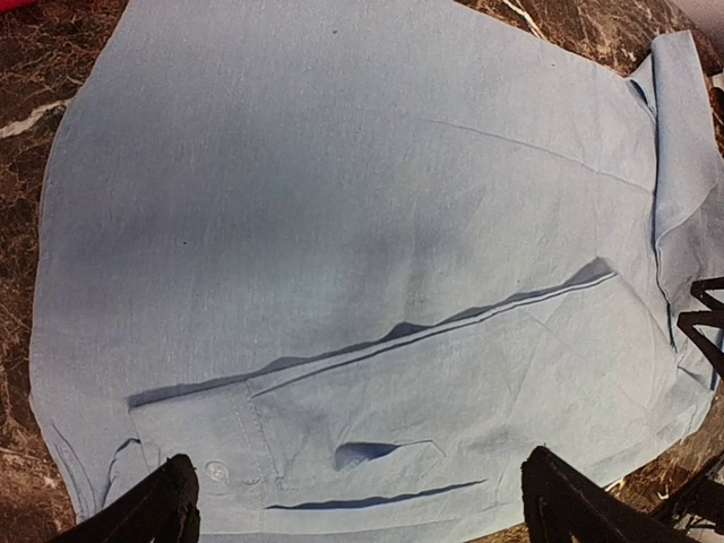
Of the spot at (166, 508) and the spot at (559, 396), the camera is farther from the spot at (559, 396).
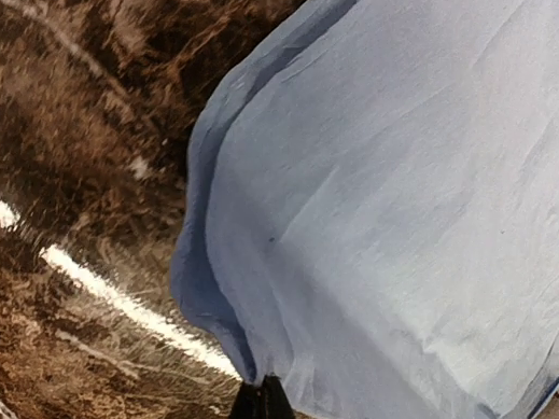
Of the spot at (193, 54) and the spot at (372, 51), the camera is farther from the spot at (372, 51).
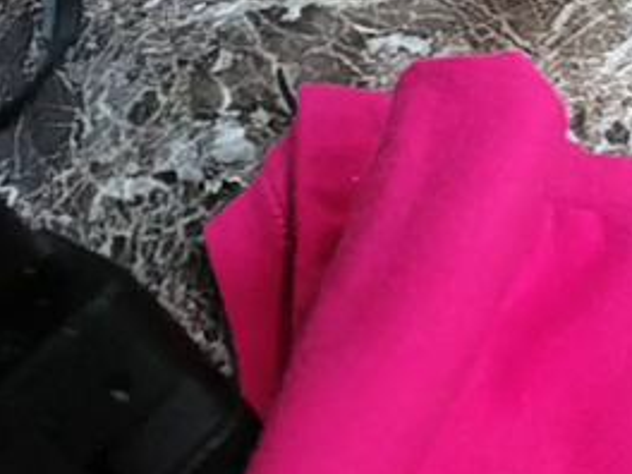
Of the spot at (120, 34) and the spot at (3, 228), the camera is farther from the spot at (120, 34).
